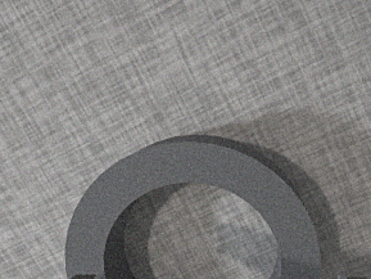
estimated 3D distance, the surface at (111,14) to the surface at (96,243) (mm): 98
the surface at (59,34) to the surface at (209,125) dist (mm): 77
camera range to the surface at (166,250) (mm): 179
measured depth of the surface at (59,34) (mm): 174
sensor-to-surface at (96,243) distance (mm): 158
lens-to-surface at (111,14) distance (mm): 169
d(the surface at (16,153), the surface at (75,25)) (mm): 66
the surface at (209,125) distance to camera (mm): 166
